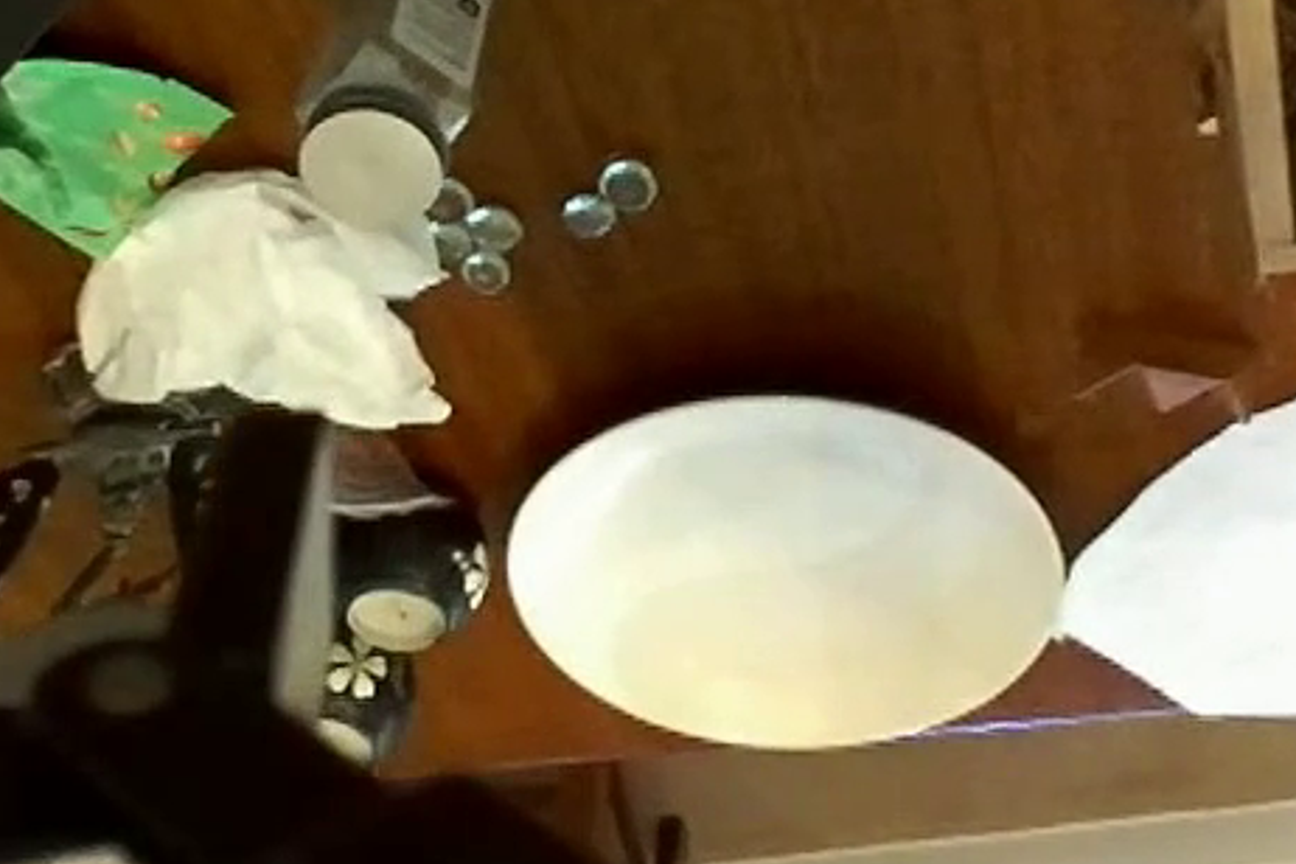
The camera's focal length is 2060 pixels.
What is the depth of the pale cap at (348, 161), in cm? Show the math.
Real size ≈ 4.3 cm
Edge pixels: (298, 142), (437, 195)
Size in pixels = √((437 - 298)² + (195 - 142)²) = 149 px
Distance = focal length × real size / size in pixels = 2060 × 4.3 / 149 = 59.4 cm
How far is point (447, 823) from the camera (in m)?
0.095
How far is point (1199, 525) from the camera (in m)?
0.809
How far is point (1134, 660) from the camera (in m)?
0.870
